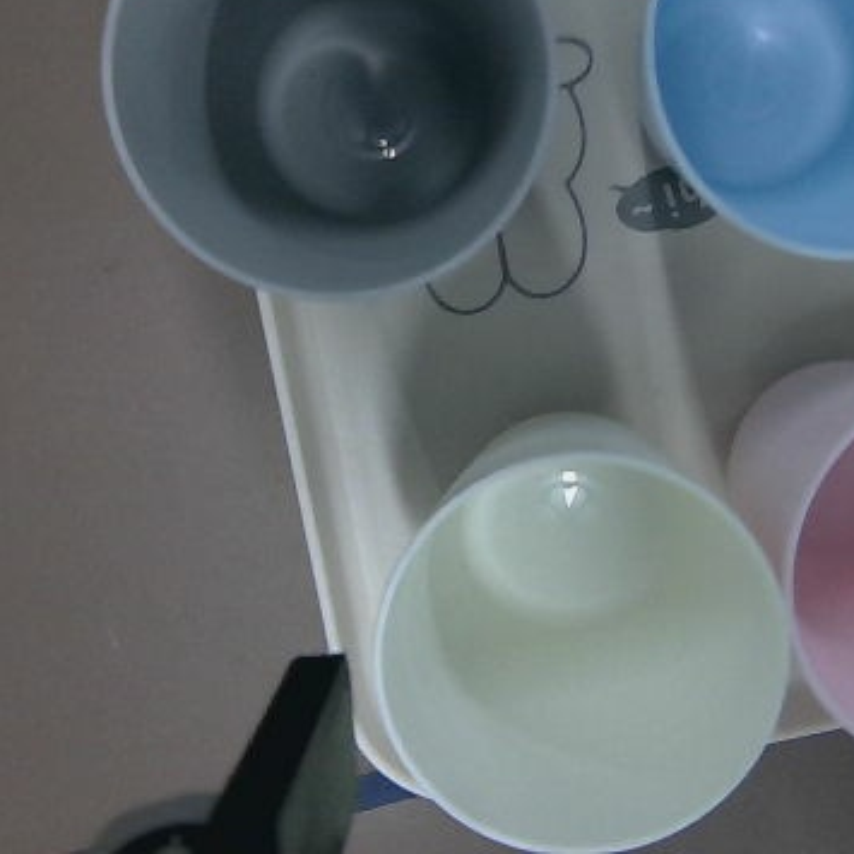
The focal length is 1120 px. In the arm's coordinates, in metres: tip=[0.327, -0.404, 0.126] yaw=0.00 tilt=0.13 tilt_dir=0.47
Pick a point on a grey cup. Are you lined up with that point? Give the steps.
Grey cup: pixel (325, 42)
Going straight down, the gripper lands at: (575, 480)
Error right in the image ≈ -0.058 m
Error up in the image ≈ 0.109 m
Image right, in the arm's axes = (cos(yaw), sin(yaw)) = (cos(0.00), sin(0.00)) = (1.000, 0.000)
Image up, in the arm's axes = (-sin(yaw), cos(yaw)) = (0.000, 1.000)
Move = error right × image right + error up × image up = -0.058 × (1.000, 0.000) + 0.109 × (0.000, 1.000) = (-0.058, 0.109) m
Target = tip + move = (0.327, -0.404) + (-0.058, 0.109) = (0.269, -0.295) m
Length of the move = √((-0.058)² + 0.109²) = 0.123 m
Lined up (within 0.02 m)? 0.123 ≥ 0.02, so no
